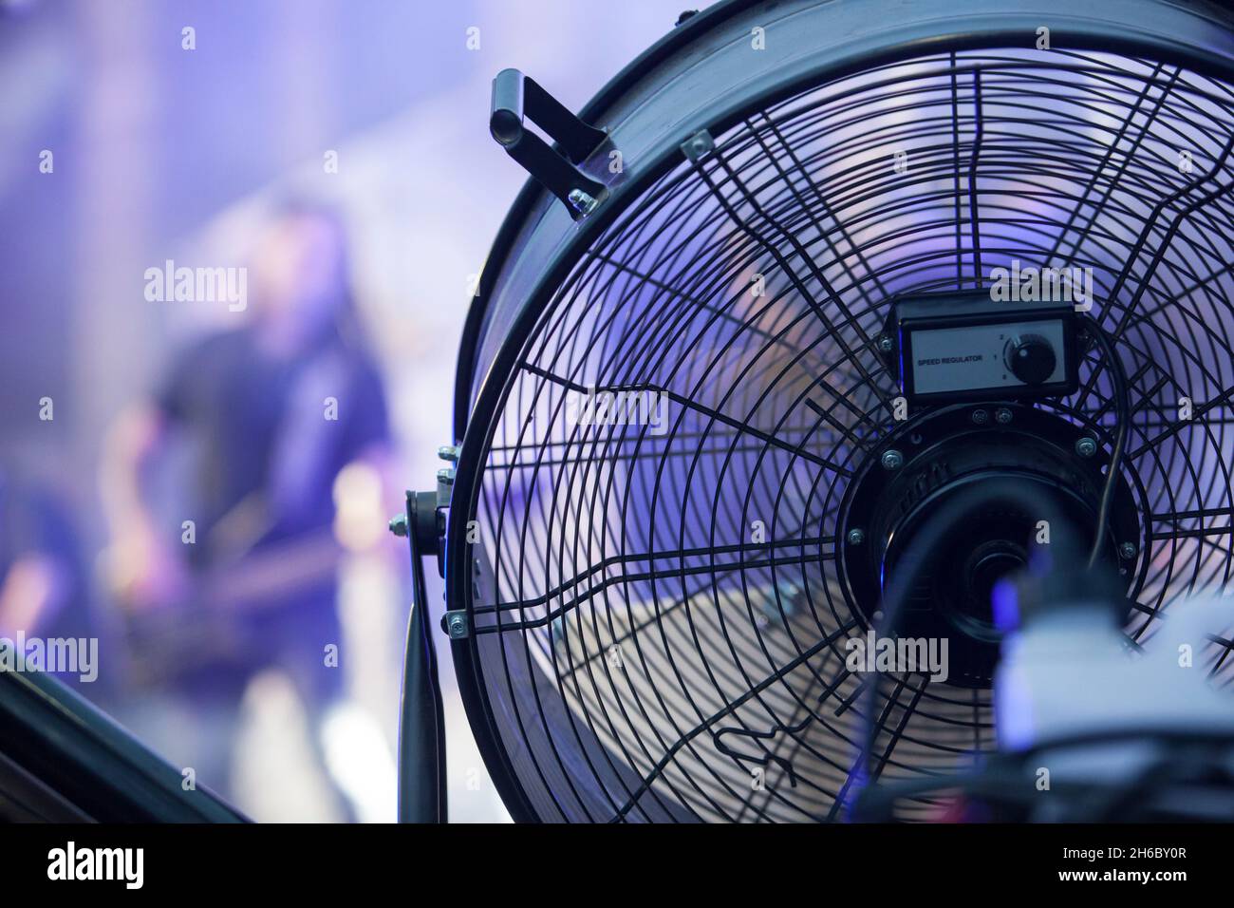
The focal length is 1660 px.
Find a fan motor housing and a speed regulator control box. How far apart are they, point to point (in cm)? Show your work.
Fan motor housing: pixel (982, 524), depth: about 95.4 cm
Speed regulator control box: pixel (981, 348), depth: about 97.4 cm
Offset in the image plane: about 10.3 cm
Depth offset = 97.4 - 95.4 = 2.0 cm
Total distance = sqrt(offset in the image plane^2 + depth offset^2) = sqrt(10.3^2 + 2.0^2) = 10.5 cm
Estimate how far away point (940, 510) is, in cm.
96.7
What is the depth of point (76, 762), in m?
0.722
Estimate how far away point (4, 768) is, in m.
0.720
